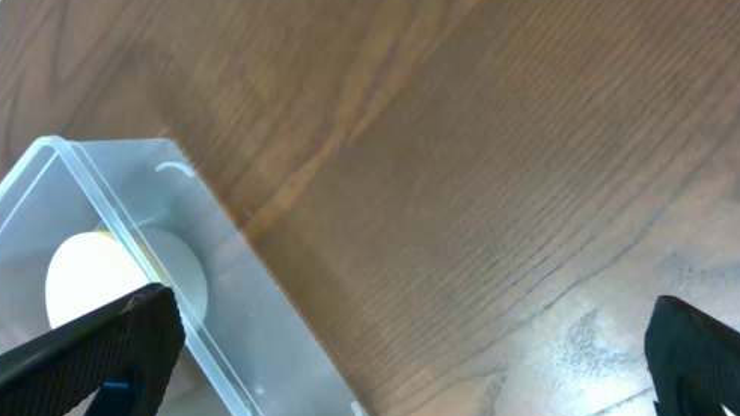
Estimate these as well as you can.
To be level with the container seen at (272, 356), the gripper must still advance 21 cm.
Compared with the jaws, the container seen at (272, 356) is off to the left.
